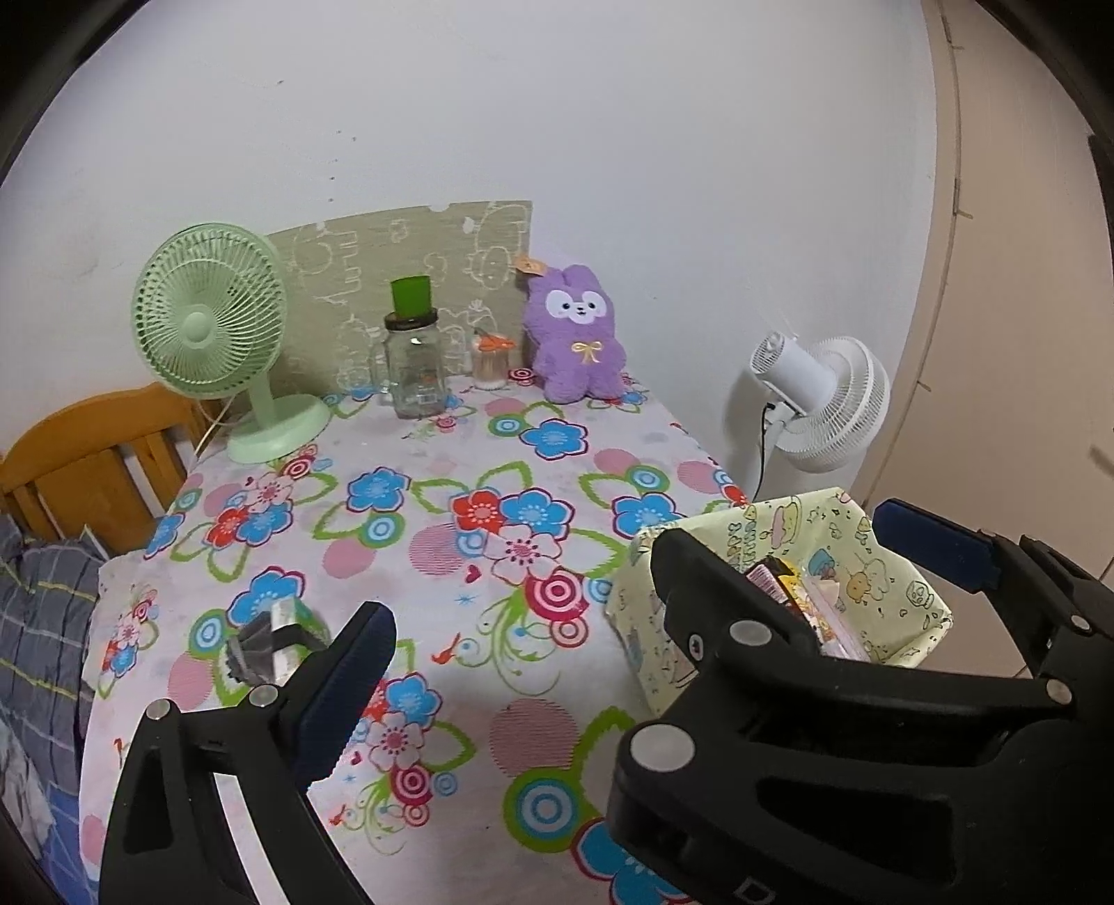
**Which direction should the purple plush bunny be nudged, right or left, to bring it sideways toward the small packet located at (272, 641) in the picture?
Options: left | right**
left

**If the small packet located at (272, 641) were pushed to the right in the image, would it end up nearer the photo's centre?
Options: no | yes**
yes

